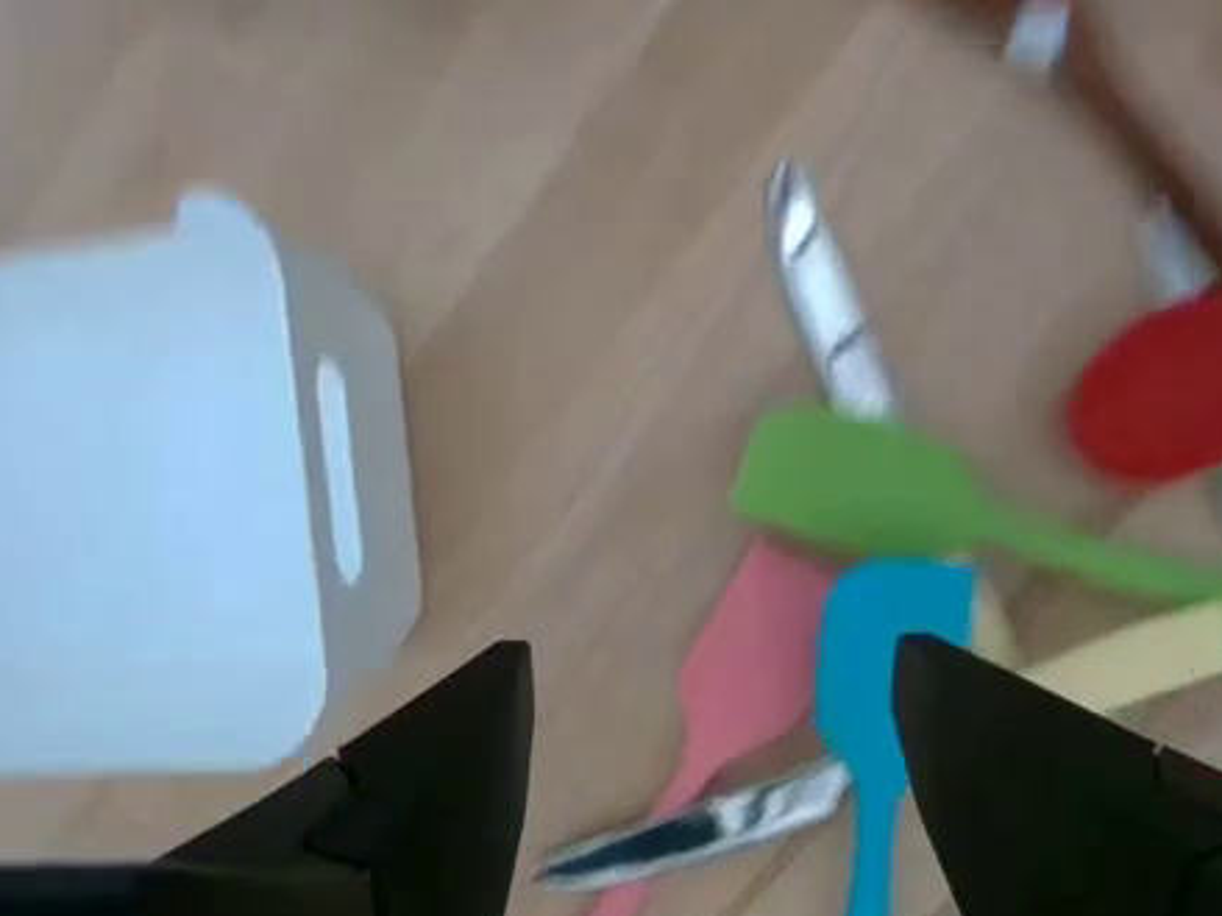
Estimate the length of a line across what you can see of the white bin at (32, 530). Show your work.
Actual size ≈ 13.5 cm
Edge pixels: (60, 247), (75, 776)
Size in pixels = √((75 − 60)² + (776 − 247)²) = 529 px
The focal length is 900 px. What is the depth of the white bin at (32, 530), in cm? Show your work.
Depth = focal length × actual size / size in pixels = 900 × 13.5 / 529 = 23.0 cm
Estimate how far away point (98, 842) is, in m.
0.324
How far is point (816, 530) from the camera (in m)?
0.252
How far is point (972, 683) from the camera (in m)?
0.089
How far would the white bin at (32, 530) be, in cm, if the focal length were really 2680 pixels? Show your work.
Depth = focal length × actual size / size in pixels = 2680 × 13.5 / 529 = 68.4 cm
